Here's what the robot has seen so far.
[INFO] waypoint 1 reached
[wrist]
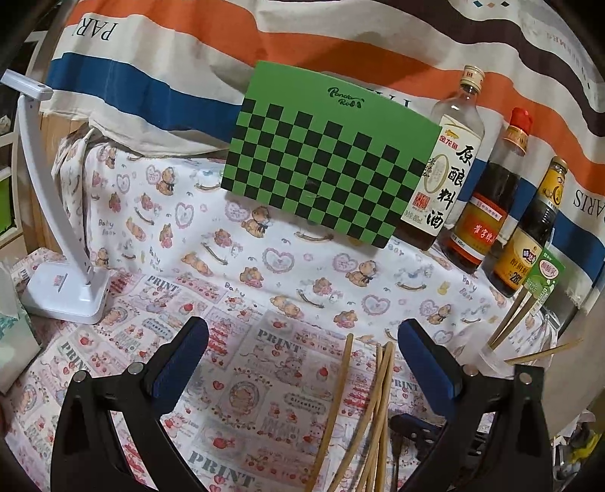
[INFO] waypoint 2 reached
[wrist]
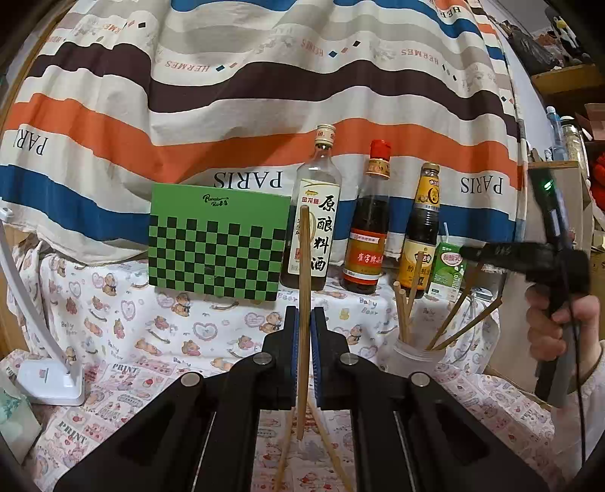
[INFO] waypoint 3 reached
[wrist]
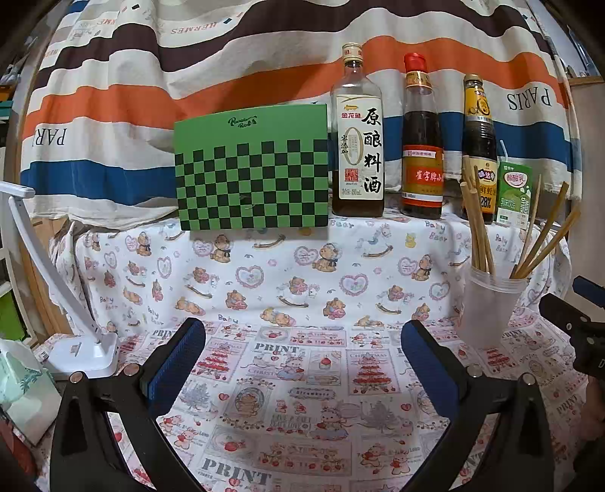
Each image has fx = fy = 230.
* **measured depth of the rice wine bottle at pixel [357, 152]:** 0.264 m
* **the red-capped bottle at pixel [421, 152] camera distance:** 0.259 m
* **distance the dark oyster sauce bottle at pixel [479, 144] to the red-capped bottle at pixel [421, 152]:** 0.106 m
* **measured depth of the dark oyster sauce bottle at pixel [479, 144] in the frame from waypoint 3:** 0.239 m
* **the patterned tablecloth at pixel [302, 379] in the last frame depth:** 0.216 m
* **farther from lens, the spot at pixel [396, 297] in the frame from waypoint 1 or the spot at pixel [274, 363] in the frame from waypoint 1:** The spot at pixel [396, 297] in the frame from waypoint 1
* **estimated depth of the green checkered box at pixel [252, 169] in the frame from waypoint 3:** 0.226 m
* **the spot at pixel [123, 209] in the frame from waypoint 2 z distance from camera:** 0.276 m
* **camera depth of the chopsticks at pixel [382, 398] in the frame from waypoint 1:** 0.215 m
